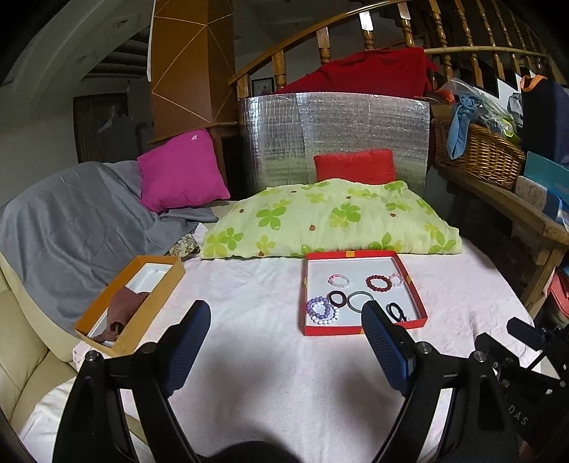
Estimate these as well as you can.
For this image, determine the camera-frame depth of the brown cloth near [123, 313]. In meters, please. 0.400 m.
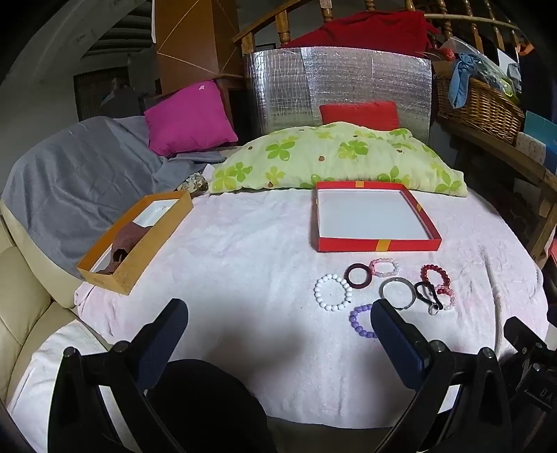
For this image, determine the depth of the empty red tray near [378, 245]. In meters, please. 0.373 m.
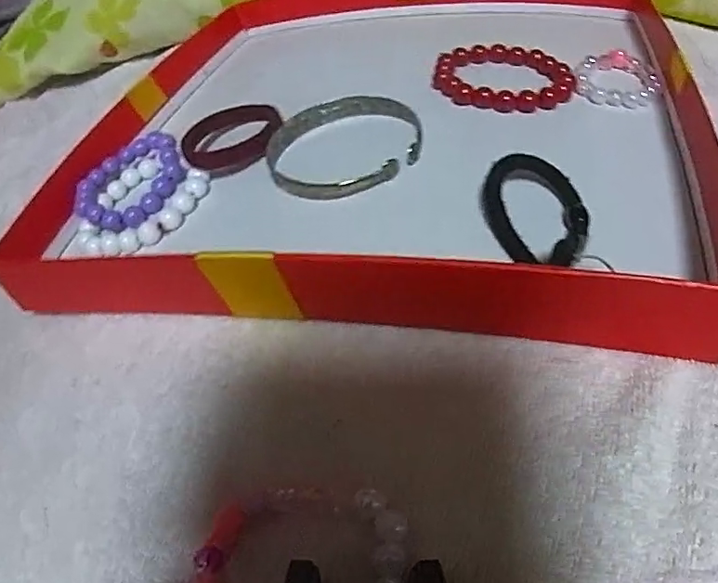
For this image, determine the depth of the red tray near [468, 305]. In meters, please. 0.150 m.
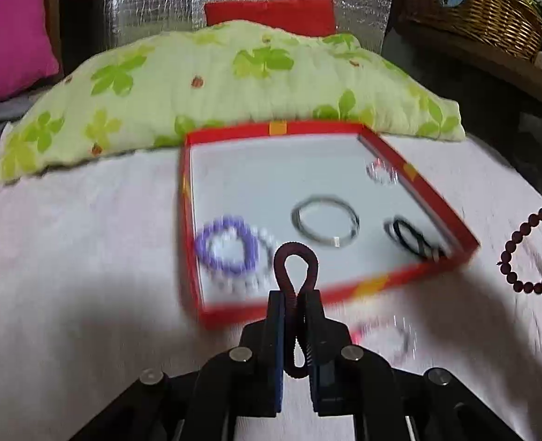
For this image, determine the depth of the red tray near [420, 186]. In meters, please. 0.311 m.
